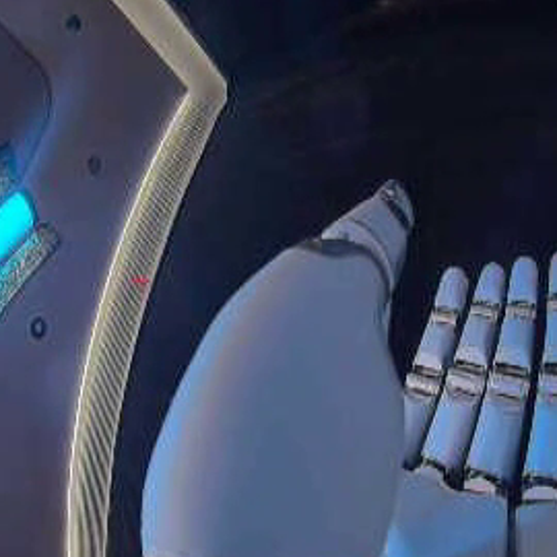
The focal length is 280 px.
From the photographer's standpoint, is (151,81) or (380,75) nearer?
(380,75)

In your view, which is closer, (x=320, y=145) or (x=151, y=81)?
(x=320, y=145)

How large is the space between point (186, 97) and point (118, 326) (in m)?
1.053

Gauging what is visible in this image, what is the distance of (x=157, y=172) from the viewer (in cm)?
144.1

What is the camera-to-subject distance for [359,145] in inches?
32.04

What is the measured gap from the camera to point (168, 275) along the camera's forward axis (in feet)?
4.381

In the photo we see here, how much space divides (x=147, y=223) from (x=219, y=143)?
496 millimetres

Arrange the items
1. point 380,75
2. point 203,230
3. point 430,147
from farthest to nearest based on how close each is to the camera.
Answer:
point 203,230 → point 380,75 → point 430,147

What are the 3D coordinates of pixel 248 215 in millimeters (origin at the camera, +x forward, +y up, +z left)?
(1053, 187, 115)

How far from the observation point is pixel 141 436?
3.722 ft

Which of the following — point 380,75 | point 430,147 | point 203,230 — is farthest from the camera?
point 203,230

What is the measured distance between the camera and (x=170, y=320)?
120.4cm

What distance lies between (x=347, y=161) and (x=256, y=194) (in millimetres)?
378

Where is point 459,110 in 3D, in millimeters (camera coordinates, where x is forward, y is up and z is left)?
(620, 395, -474)

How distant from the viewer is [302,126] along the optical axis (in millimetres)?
1039

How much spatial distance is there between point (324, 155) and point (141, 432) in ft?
3.885

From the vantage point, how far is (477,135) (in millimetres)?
563

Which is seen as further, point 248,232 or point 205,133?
point 205,133

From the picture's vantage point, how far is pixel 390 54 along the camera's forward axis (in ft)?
2.842

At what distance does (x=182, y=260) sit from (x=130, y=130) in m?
0.639

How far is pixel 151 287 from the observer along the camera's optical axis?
143.2cm

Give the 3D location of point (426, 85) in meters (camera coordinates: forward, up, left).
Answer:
(0.722, 0.502, -0.428)

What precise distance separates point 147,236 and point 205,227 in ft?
1.330
